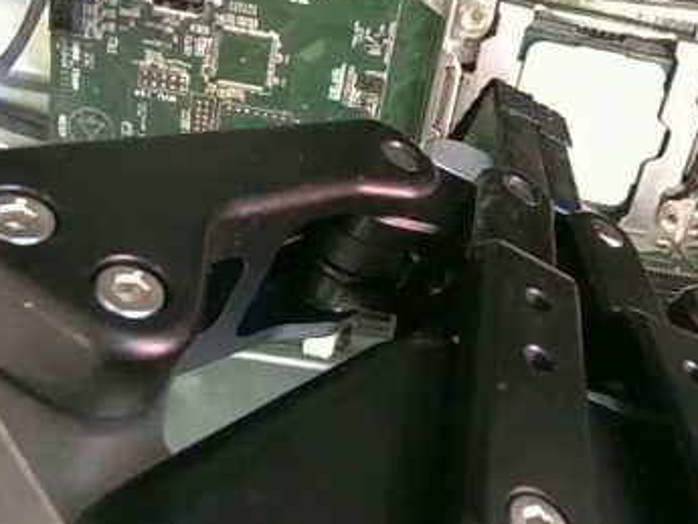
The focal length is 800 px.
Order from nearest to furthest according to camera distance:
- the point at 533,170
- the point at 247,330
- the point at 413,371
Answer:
the point at 413,371 < the point at 247,330 < the point at 533,170

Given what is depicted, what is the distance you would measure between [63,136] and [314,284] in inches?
5.97

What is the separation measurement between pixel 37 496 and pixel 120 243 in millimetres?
23

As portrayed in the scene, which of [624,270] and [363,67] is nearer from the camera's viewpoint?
[624,270]

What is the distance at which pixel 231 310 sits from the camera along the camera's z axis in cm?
10.3

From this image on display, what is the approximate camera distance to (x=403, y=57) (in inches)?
8.53

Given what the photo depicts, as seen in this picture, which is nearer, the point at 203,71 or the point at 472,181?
the point at 472,181

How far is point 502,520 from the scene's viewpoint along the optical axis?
0.07 metres

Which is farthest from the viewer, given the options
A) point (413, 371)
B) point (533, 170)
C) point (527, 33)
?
point (527, 33)

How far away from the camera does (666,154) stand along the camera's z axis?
216 millimetres

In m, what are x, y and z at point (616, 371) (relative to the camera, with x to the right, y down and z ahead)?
(0.034, 0.014, 0.101)

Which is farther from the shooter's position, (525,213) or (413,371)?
(525,213)

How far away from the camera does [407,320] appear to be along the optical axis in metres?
0.12

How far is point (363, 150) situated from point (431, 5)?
0.11 m

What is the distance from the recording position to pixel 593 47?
0.667 ft

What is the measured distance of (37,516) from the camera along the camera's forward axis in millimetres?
71

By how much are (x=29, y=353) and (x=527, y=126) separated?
0.11 meters

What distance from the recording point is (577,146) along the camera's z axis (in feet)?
0.71

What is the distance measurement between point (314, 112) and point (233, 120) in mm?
23

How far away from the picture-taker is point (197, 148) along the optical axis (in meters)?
0.10

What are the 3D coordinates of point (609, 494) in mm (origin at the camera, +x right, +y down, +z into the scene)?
(27, 24, 81)

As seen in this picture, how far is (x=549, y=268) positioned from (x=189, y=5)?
138 mm

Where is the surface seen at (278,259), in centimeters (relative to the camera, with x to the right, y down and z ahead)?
(-0.9, -0.1, 11.3)
